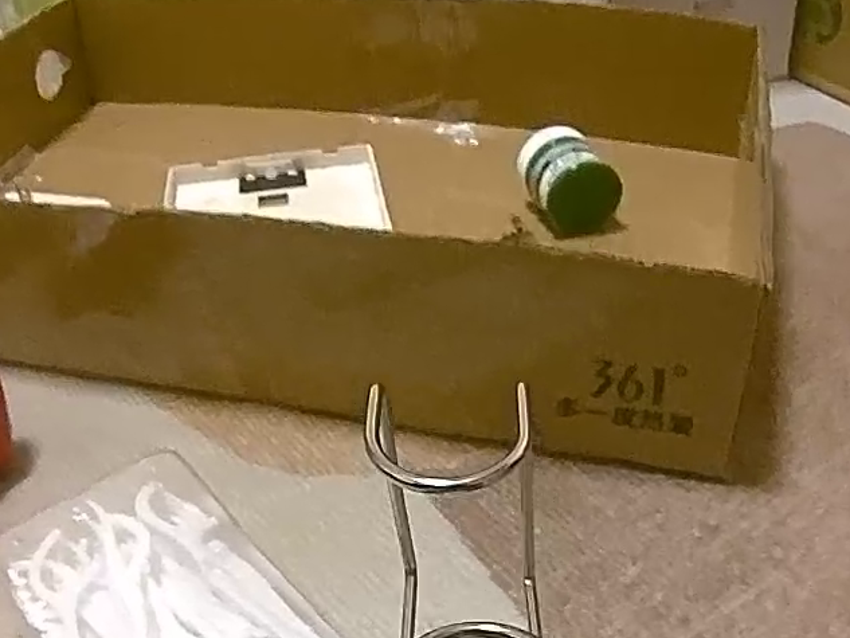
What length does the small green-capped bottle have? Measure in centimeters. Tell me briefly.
Roughly 4.6cm.
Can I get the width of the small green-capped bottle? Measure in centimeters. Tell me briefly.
3.3cm or so.
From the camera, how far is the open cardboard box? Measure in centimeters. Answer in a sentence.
Its depth is about 27.1cm.
